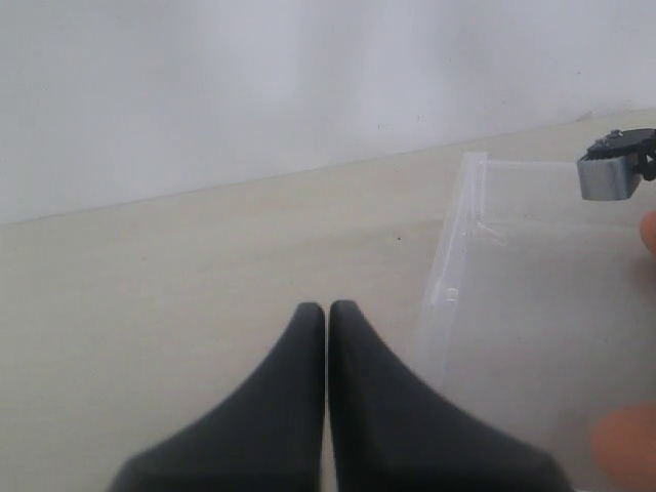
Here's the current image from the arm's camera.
sideways offset of the brown egg at pixel x=622, y=440 from fingertips: 135 mm right
the brown egg at pixel x=622, y=440 along-axis offset from the gripper tips: 84 mm
